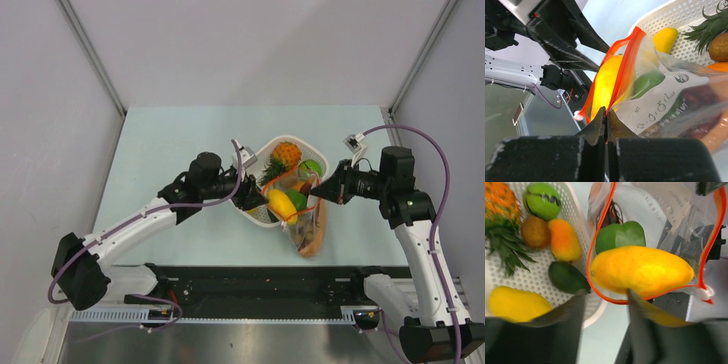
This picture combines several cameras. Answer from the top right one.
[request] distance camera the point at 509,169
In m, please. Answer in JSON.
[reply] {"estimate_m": 0.030}
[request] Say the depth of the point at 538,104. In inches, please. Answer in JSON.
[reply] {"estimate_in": 33.4}
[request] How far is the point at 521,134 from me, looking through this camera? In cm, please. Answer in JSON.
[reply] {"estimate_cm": 90.7}
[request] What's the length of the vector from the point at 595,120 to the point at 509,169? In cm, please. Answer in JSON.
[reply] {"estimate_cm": 7.5}
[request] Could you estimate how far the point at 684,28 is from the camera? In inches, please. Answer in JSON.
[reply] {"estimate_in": 15.5}
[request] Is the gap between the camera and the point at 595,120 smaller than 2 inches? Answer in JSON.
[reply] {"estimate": false}
